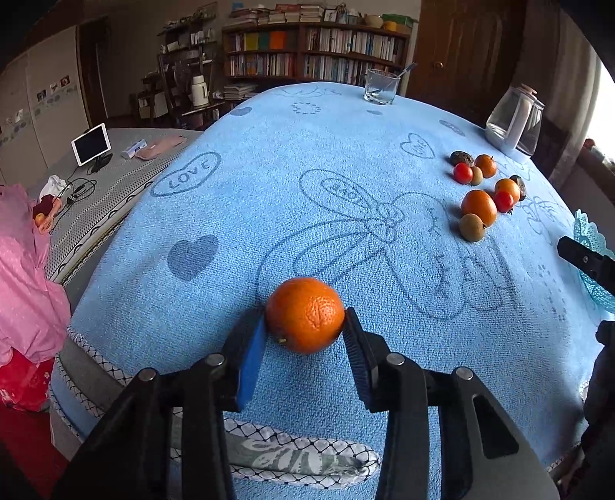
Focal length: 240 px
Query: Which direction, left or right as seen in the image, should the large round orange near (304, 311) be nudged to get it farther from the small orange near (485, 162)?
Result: Left.
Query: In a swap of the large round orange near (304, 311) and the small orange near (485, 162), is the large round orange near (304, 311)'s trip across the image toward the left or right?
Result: Right.
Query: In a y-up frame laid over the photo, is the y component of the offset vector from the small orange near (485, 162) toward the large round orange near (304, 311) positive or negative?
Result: Negative.
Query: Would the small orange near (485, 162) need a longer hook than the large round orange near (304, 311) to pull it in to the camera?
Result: Yes.
